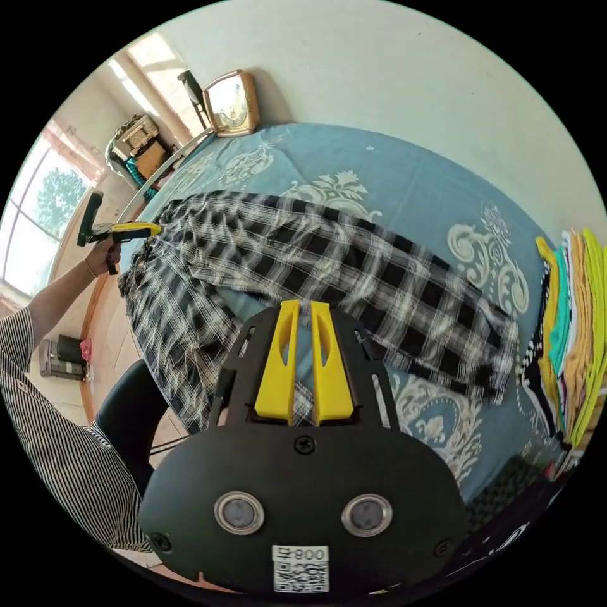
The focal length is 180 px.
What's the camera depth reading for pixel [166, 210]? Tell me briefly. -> The distance from the camera to pixel [166, 210] is 20.3 inches.
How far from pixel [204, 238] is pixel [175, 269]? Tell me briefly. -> The segment joining pixel [175, 269] and pixel [204, 238] has a length of 4.6 inches.
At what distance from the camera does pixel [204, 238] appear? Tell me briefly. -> Measured from the camera, pixel [204, 238] is 16.9 inches away.
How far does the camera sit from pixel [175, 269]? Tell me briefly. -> Looking through the camera, pixel [175, 269] is about 15.9 inches away.
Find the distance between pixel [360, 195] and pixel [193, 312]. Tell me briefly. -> The distance separating pixel [360, 195] and pixel [193, 312] is roughly 18.5 inches.
